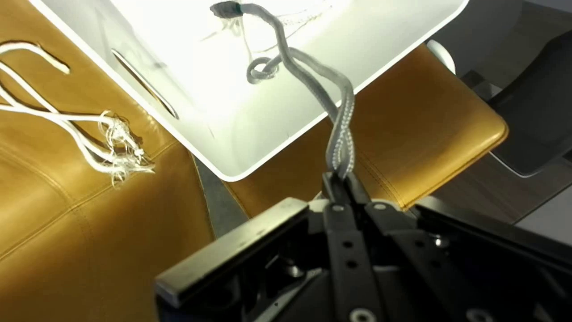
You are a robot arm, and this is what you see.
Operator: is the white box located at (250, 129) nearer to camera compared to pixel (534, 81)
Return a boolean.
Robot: True
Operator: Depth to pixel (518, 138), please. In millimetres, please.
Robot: Approx. 1047 millimetres.
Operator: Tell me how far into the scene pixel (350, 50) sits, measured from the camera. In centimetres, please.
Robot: Approx. 45.1 centimetres.
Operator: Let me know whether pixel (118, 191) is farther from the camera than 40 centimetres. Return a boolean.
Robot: True
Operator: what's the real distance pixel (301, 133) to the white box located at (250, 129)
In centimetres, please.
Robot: Approx. 7.8 centimetres.
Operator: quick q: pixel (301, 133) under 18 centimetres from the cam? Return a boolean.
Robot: False
